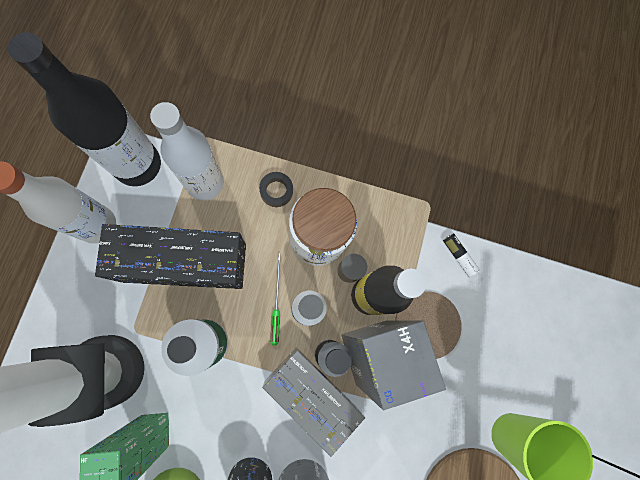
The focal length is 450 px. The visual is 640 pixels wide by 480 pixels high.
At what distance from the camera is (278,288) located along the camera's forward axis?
0.671 m

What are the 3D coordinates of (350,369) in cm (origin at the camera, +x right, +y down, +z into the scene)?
(4.5, 19.3, 66.4)

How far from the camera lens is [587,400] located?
68.3 centimetres

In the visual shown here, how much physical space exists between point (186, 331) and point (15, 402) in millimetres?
184

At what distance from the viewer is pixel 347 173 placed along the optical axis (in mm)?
1423

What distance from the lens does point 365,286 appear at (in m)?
0.562

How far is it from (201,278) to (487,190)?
1.136m

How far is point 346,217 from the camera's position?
22.34 inches

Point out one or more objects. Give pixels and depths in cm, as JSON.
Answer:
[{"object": "cup", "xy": [545, 449], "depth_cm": 49.2}, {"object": "coaster", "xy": [436, 320], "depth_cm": 68.3}]

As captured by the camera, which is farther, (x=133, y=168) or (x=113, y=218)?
(x=113, y=218)

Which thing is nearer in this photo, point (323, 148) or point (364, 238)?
point (364, 238)

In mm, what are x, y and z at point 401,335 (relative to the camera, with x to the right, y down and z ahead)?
(89, 104, 487)

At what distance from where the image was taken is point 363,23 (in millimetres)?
1523

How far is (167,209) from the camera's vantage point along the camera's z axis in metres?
0.688

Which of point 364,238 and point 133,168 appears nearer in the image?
point 133,168

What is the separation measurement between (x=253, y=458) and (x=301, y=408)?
0.117 metres

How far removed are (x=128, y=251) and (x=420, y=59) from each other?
4.178 ft

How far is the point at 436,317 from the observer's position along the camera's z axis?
2.242 feet
